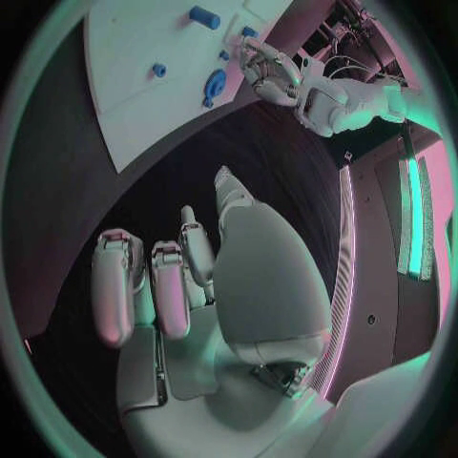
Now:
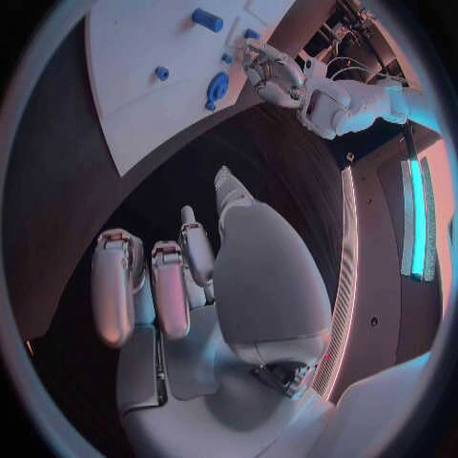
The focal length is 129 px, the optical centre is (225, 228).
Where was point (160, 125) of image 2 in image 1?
[158, 122]
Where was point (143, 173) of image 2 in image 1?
[140, 170]
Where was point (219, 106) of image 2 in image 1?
[217, 103]
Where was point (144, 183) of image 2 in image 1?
[141, 181]
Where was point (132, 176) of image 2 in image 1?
[130, 174]
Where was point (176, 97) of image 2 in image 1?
[174, 94]
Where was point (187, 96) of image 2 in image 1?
[185, 93]
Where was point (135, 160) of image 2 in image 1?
[132, 157]
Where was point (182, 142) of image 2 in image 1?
[180, 140]
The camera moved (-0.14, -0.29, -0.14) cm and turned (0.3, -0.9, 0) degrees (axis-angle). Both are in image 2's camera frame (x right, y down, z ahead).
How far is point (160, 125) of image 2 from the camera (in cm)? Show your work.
In image 1: (158, 122)
Lens distortion: too large to triangulate
Estimated depth ≈ 19.1 cm
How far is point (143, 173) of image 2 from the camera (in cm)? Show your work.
In image 1: (140, 170)
Lens distortion: too large to triangulate
Estimated depth ≈ 25.1 cm
